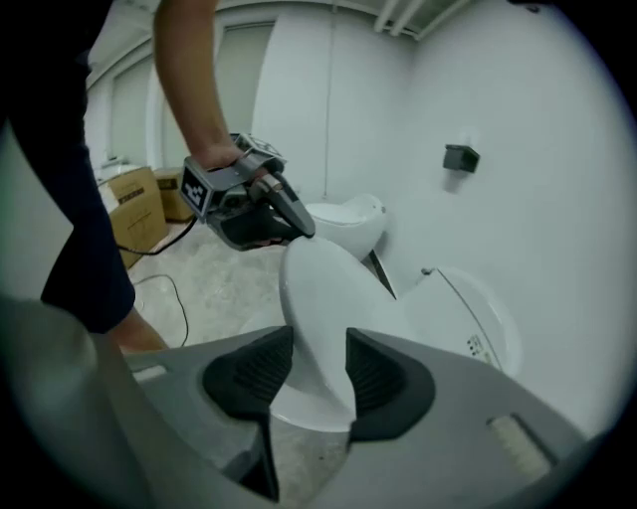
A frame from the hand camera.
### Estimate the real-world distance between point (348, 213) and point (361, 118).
About 1.140 m

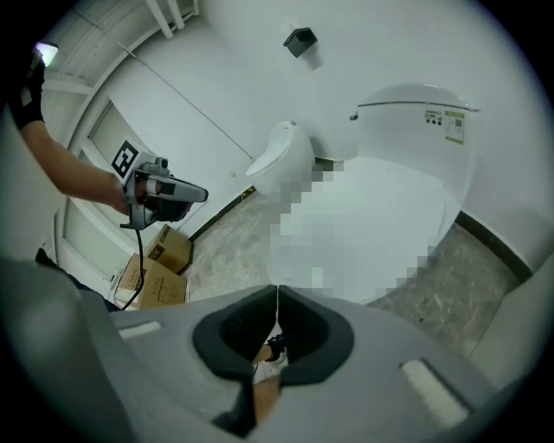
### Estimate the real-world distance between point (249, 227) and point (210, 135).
About 1.280 m

